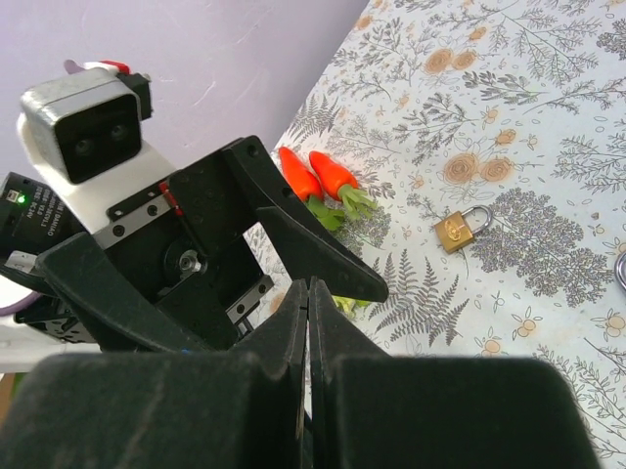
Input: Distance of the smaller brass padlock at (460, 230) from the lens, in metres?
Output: 0.395 metres
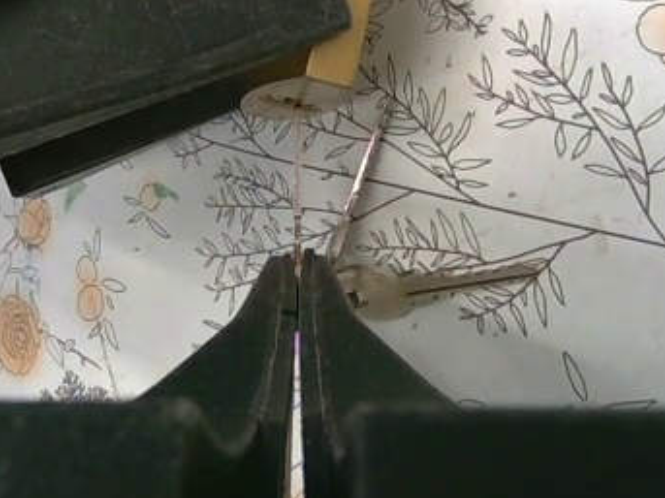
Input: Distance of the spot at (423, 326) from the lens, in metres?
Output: 0.169 metres
